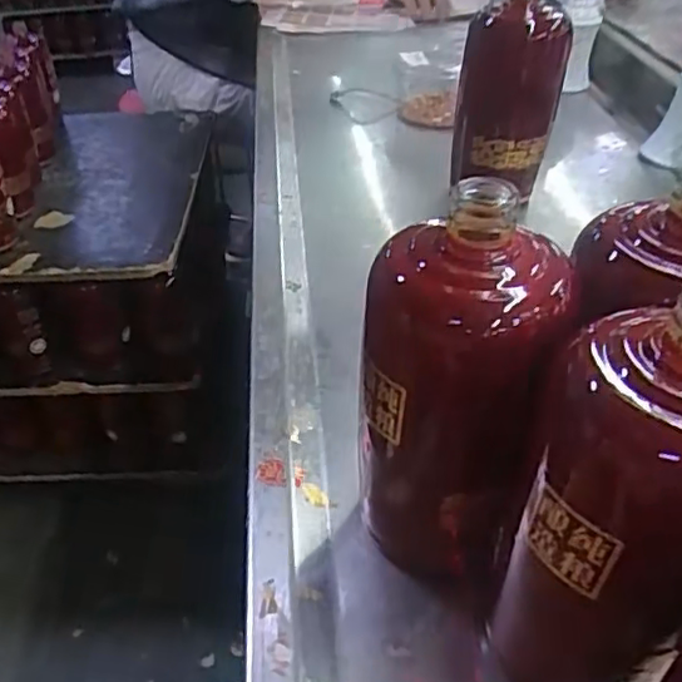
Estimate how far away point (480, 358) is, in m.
0.28
